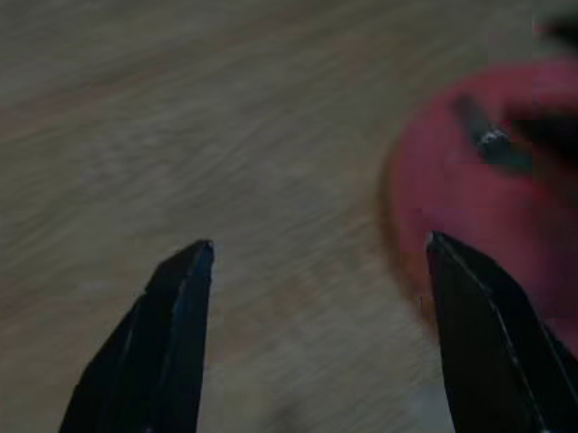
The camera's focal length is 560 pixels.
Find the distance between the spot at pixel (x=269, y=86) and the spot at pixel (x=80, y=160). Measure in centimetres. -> 11.4 centimetres
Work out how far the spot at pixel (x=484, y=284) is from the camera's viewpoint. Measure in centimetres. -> 8.7 centimetres
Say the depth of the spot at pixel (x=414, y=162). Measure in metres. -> 0.281 metres
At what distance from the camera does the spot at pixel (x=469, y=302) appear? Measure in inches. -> 3.6 inches
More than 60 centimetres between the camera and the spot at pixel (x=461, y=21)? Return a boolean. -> false
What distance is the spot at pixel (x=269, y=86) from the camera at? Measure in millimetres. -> 326 millimetres
